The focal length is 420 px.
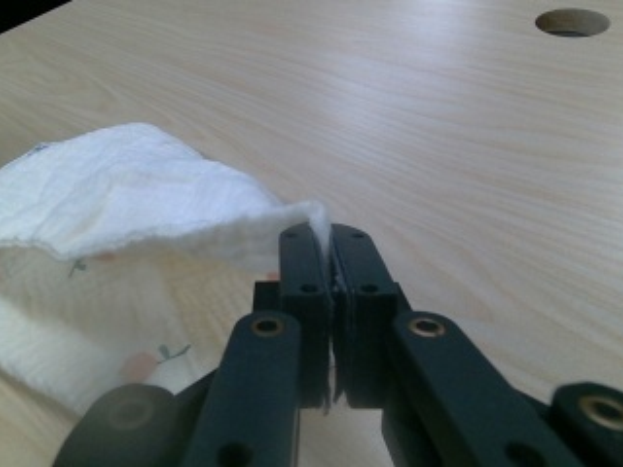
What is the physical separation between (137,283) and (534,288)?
0.604 ft

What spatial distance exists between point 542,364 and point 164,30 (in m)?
0.440

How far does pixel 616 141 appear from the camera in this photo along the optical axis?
24.6 centimetres

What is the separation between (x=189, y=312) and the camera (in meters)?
0.194

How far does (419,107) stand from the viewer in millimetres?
287

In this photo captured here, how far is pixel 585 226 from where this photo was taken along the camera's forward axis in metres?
0.210

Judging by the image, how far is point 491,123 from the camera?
26.9 centimetres

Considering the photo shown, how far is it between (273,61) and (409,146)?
16.0 cm

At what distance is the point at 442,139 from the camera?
264mm

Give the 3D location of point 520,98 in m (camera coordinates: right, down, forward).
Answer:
(0.135, -0.087, 0.282)

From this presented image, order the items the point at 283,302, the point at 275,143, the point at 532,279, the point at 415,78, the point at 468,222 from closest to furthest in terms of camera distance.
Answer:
1. the point at 283,302
2. the point at 532,279
3. the point at 468,222
4. the point at 275,143
5. the point at 415,78

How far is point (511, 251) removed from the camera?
20.5 centimetres

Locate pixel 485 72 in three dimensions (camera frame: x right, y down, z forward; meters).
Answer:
(0.122, -0.113, 0.305)

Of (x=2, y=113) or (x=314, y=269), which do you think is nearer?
(x=314, y=269)

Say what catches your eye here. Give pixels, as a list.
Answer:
- cloth (113, 205)

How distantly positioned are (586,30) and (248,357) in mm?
392

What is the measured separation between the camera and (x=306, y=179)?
25.2 cm

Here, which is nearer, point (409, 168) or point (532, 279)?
point (532, 279)
